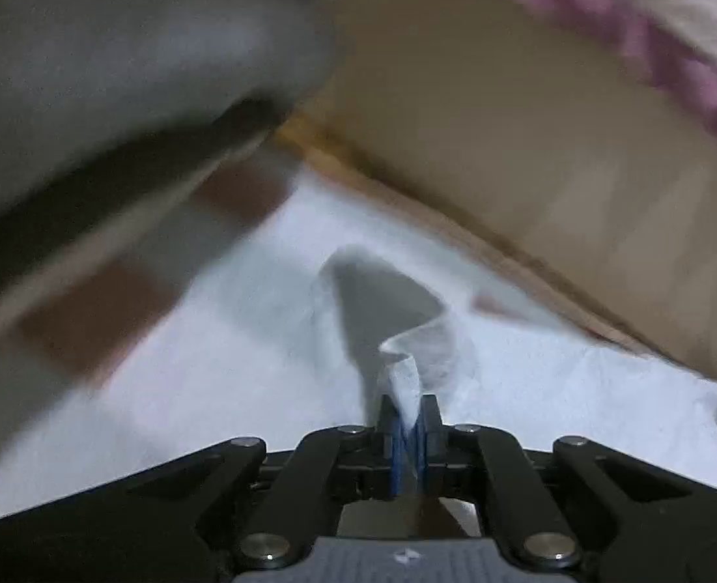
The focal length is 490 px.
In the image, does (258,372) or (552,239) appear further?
(552,239)

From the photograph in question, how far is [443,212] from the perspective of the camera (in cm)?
40.1

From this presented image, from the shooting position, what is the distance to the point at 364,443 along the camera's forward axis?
4.24 inches

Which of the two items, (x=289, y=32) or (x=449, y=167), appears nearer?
(x=289, y=32)

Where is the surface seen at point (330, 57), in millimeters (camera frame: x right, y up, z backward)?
(-18, 133, -256)

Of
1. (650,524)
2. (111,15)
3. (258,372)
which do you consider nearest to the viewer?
(650,524)

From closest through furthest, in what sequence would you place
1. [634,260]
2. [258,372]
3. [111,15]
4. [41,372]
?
[111,15] → [41,372] → [258,372] → [634,260]

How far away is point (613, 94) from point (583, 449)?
12.25 inches

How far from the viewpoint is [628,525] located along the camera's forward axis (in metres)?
0.059

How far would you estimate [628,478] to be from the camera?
78 mm

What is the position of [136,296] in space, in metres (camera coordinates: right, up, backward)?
(-0.110, -0.002, -0.222)

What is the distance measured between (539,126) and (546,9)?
94 millimetres

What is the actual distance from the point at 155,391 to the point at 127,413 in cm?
1.7

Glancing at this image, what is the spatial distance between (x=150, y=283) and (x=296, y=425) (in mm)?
103

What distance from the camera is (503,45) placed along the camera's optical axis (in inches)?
12.36

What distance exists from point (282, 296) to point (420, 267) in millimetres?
110

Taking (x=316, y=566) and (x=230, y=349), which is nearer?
(x=316, y=566)

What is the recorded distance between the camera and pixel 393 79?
1.179 feet

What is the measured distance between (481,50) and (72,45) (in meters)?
0.307

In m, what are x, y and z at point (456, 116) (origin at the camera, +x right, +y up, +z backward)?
(0.075, 0.137, -0.358)

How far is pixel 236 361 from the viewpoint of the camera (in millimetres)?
219

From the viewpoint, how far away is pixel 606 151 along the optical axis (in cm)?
32.6

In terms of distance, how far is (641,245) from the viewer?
0.350 m
